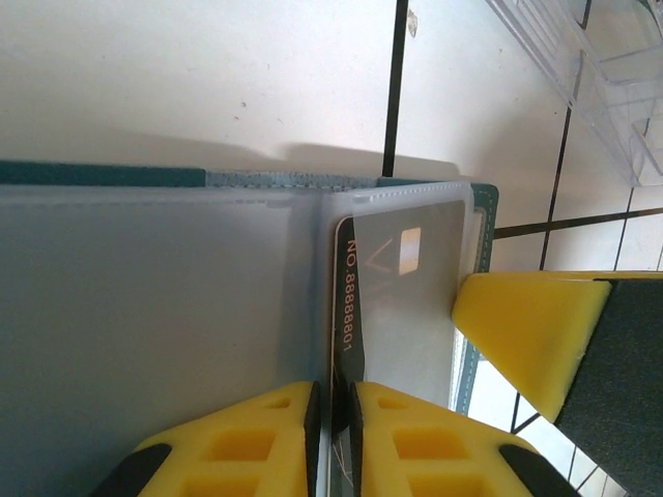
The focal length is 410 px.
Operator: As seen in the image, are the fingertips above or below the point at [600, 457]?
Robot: Above.
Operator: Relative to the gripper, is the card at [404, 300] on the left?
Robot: No.
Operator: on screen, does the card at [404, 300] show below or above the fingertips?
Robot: Above.
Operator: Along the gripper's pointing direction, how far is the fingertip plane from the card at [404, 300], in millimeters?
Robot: 26 millimeters.
